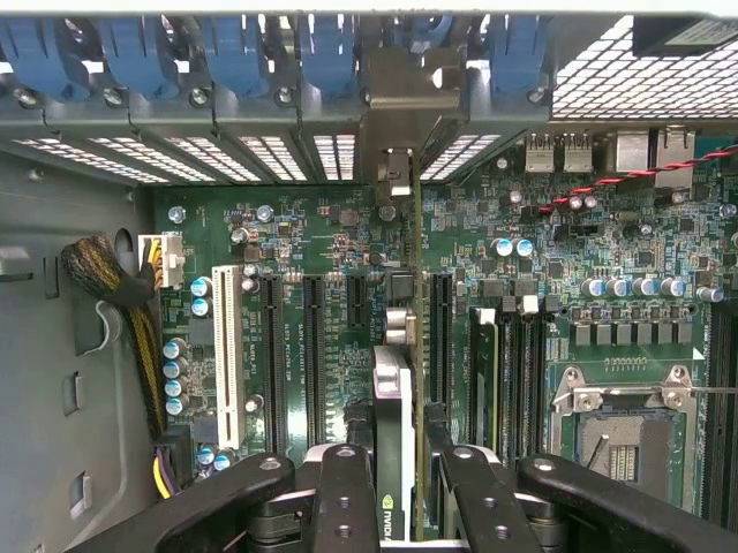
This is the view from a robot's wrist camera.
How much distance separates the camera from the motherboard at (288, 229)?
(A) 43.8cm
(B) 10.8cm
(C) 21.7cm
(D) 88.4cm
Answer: C
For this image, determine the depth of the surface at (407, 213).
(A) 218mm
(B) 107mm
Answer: A
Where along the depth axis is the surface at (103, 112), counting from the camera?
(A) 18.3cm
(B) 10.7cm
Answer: B
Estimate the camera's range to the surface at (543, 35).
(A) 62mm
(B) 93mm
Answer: B
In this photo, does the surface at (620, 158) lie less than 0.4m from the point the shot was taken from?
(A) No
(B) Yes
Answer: B
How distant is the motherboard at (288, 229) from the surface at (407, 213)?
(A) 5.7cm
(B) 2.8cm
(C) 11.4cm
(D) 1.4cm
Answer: A
